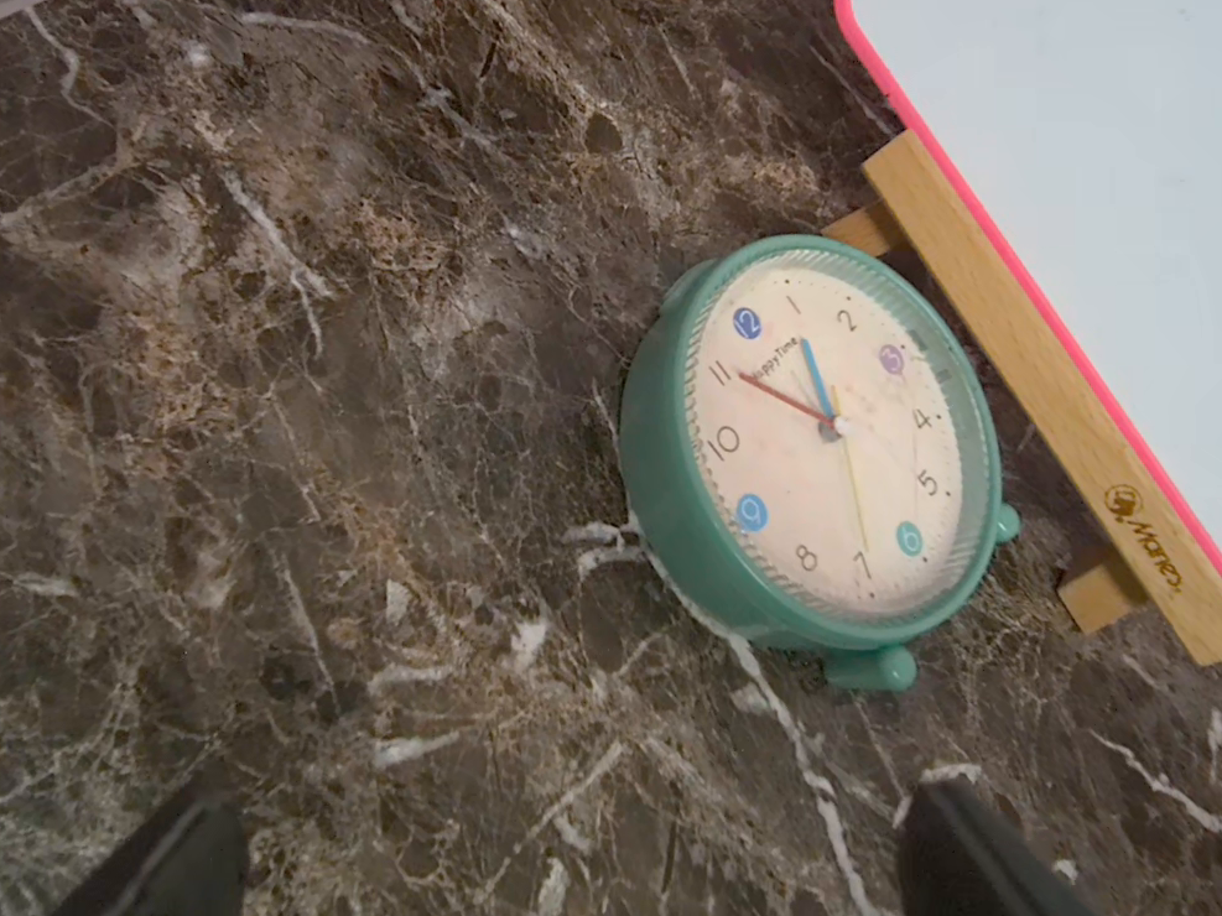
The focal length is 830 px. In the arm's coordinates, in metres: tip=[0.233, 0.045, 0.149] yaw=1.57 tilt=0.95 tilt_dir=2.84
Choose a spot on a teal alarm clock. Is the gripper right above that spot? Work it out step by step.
Teal alarm clock: at (811, 466)
Going straight down, the gripper lands at: (370, 783)
Gap right in the image ≈ 0.120 m
Gap up in the image ≈ 0.081 m
Image right, in the arm's axes = (cos(yaw), sin(yaw)) = (cos(1.57), sin(1.57)) = (0.001, 1.000)
Image up, in the arm's axes = (-sin(yaw), cos(yaw)) = (-1.000, 0.001)
Move = gap right * image right + gap up * image up = 0.120 * (0.001, 1.000) + 0.081 * (-1.000, 0.001) = (-0.081, 0.120) m
Goal = tip + move = (0.233, 0.045) + (-0.081, 0.120) = (0.152, 0.165) m
Length of the move = sqrt((-0.081)^2 + 0.120^2) = 0.145 m
Lined up (within 0.02 m)? 0.145 >= 0.02, so no
